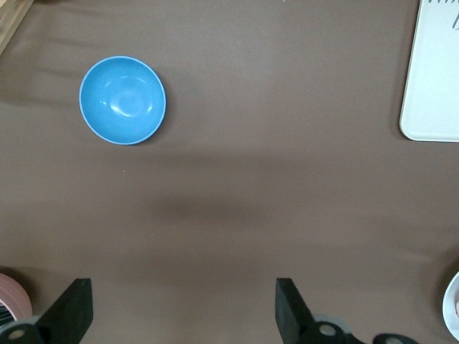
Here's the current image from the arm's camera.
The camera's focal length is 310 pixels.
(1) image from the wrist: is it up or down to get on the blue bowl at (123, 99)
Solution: Up in the wrist-cam view.
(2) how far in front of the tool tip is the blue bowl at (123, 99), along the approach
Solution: Close to 37.0 centimetres.
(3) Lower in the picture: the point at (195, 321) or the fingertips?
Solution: In the picture, the point at (195, 321) appears lower than the fingertips.
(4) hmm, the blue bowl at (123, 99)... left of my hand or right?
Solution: That's left.
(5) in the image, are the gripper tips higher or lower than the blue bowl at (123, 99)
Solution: In the image, the gripper tips appear lower than the blue bowl at (123, 99).
